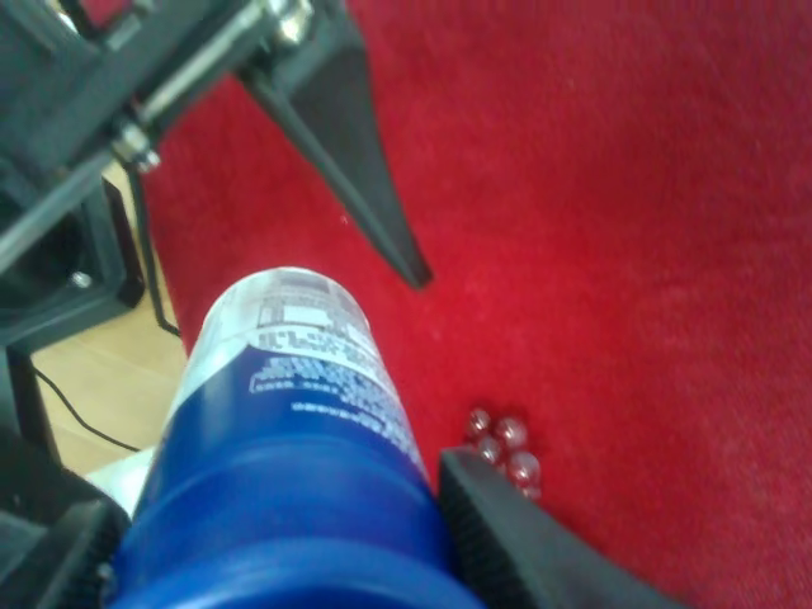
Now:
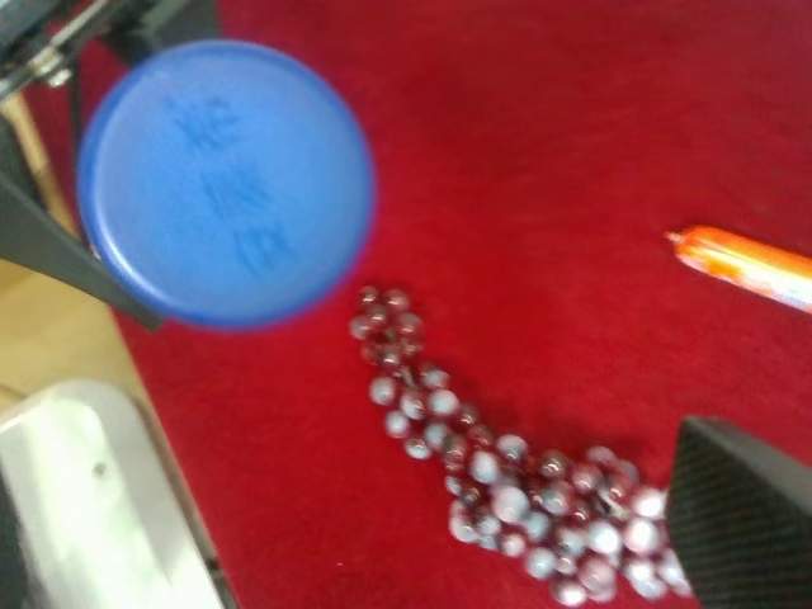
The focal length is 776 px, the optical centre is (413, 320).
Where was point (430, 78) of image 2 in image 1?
[632, 146]
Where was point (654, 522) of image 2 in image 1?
out of view
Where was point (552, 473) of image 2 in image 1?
out of view
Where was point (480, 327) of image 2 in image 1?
[655, 462]
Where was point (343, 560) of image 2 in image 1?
out of view
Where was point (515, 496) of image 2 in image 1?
out of view
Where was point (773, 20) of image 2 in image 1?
out of view
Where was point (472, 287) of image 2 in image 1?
[652, 410]
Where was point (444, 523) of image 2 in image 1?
out of view
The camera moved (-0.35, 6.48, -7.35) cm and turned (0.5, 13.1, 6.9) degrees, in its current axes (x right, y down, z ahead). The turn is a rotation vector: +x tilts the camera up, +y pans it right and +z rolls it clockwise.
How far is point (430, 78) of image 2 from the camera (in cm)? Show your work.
In image 1: (632, 146)
Lens distortion: small
Corrected for the turn = (632, 146) rotated by (-0.5, -13.1, -6.9) degrees = (428, 145)
Shift in y = 145 - 78 = 67 px
Pixels from centre = 145 - 320 = -175 px
Depth = (focal length × move down - pixels from centre × move ahead) / shift = (776 × 6.48 - (-175) × (-7.35)) / 67 = (5028.48 - 1286.25) / 67 = 3742.23 / 67 = 55.9 cm
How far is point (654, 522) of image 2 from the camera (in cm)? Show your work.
In image 1: out of view, so can't triangulate
Depth ≈ 42.2 cm
